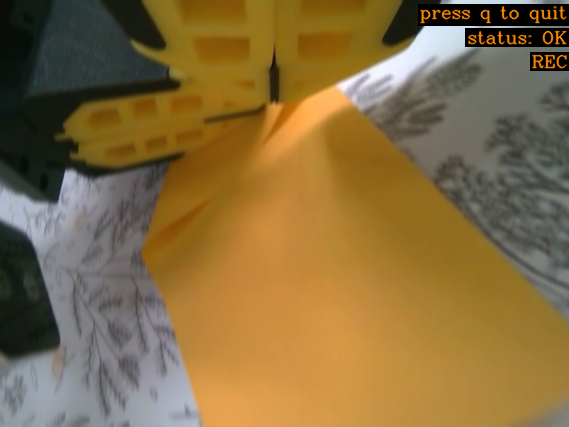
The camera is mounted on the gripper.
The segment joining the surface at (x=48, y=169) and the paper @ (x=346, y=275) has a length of 4.6 inches.
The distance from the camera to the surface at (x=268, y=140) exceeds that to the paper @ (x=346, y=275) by 1.1 inches.
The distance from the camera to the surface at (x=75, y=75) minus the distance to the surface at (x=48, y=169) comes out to -1.8 inches.
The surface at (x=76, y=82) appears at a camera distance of 3.3 inches.
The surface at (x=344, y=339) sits 3.5 inches from the camera.
